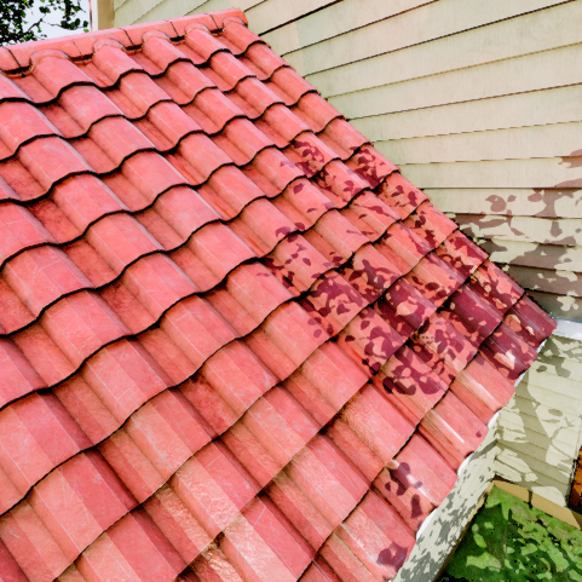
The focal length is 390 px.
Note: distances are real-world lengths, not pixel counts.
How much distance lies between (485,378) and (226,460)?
84.9 inches

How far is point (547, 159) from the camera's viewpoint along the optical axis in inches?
126

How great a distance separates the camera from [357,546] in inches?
87.3

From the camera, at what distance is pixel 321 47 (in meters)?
4.20

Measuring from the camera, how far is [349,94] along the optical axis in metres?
4.23

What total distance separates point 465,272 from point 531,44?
1.80m

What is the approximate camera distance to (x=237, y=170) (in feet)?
11.4

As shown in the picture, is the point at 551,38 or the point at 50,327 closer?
the point at 50,327

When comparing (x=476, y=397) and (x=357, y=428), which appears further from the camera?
(x=476, y=397)

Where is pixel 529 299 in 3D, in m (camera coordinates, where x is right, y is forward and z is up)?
(2.32, 3.71, -0.10)

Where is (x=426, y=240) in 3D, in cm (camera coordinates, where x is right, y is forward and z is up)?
(133, 380, 48)

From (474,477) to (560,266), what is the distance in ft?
9.74

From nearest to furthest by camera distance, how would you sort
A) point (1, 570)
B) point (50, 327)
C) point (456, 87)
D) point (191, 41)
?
point (1, 570) → point (50, 327) → point (456, 87) → point (191, 41)

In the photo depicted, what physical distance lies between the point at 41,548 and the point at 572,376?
183 inches

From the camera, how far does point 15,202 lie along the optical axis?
275 cm

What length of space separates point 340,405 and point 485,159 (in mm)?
2575

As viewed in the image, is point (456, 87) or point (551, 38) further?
point (456, 87)

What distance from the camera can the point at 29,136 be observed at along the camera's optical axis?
2.99m

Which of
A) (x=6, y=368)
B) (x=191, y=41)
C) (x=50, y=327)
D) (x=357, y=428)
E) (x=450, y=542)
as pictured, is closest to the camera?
(x=6, y=368)

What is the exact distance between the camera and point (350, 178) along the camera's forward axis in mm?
3769

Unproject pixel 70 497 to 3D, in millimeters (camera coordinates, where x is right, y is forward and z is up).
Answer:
(-1131, 1939, -1071)

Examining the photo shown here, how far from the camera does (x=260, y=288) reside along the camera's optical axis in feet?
9.47

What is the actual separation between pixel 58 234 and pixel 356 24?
321 cm
